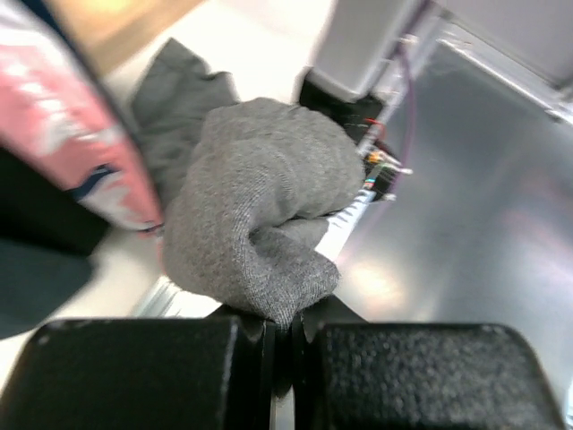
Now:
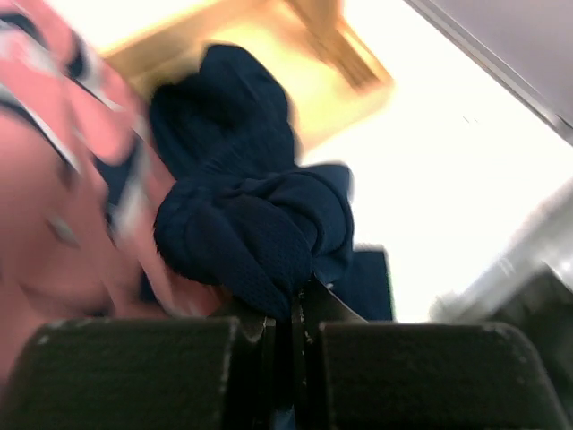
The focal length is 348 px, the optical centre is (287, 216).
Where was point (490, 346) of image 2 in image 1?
on the gripper
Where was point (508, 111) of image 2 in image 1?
out of view
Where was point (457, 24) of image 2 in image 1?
out of view
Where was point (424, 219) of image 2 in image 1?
[255, 69]
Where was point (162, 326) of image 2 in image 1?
on the gripper
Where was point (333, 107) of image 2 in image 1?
out of view
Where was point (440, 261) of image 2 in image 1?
[274, 95]
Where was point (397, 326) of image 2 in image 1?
on the gripper
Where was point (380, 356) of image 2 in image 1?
on the gripper
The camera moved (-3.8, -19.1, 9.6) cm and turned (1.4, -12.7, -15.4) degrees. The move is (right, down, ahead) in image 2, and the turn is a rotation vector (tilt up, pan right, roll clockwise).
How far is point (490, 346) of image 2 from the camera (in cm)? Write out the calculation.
Match in image 1: it moves with the camera, so can't triangulate
Estimated depth ≈ 3.2 cm
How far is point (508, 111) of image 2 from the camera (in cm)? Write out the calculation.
Match in image 1: out of view, so can't triangulate
Estimated depth ≈ 42.9 cm
